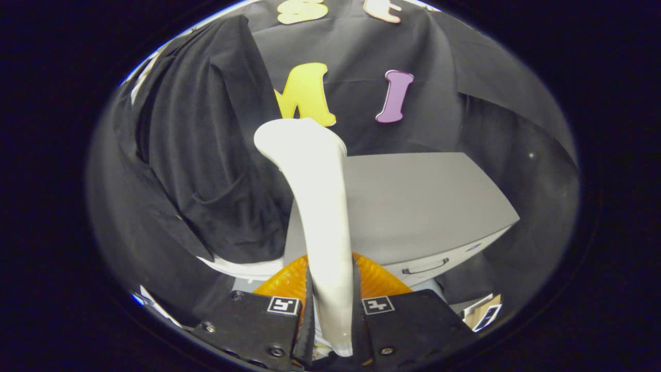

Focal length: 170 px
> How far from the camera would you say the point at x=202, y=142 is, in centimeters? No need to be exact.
17 centimetres
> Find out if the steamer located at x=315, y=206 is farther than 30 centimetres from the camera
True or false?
False
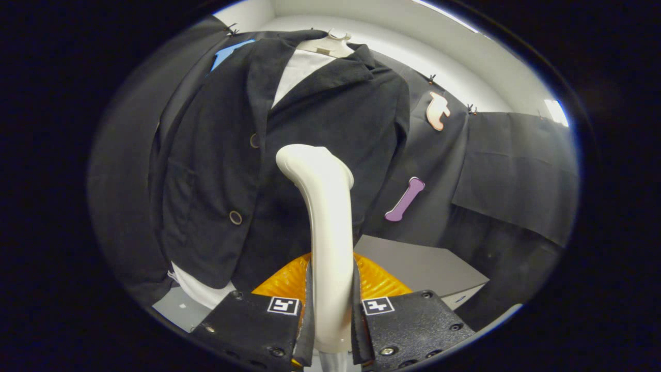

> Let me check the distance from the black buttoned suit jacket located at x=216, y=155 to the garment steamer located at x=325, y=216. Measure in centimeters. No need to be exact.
20 centimetres
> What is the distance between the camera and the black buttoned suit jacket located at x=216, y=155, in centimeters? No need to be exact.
19 centimetres
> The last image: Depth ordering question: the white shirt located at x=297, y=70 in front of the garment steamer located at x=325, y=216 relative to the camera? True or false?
False
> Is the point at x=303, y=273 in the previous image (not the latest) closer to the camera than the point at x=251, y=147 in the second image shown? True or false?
True
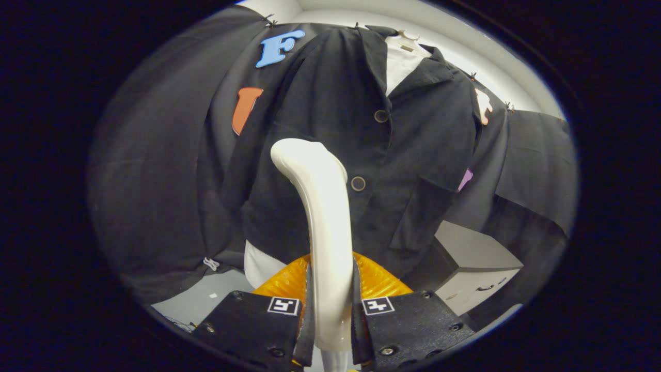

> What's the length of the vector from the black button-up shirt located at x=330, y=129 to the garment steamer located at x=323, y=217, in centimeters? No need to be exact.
16 centimetres
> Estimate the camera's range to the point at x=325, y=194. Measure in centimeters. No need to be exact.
12 centimetres
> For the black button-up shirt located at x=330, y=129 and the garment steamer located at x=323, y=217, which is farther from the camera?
The black button-up shirt
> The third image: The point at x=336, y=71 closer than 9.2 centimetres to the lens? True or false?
False
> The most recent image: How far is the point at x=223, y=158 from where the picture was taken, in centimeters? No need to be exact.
69 centimetres
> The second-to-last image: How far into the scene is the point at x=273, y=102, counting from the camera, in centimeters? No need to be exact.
19 centimetres
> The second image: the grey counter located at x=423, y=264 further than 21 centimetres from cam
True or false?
True
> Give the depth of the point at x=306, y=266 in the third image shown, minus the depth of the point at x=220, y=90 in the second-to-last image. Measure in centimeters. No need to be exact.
-6 centimetres
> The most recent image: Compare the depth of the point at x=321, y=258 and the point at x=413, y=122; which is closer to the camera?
The point at x=321, y=258
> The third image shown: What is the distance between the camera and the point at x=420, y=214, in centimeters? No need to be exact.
24 centimetres
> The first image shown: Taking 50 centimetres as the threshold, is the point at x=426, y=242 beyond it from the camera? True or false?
False
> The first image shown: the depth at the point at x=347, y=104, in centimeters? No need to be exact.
56 centimetres
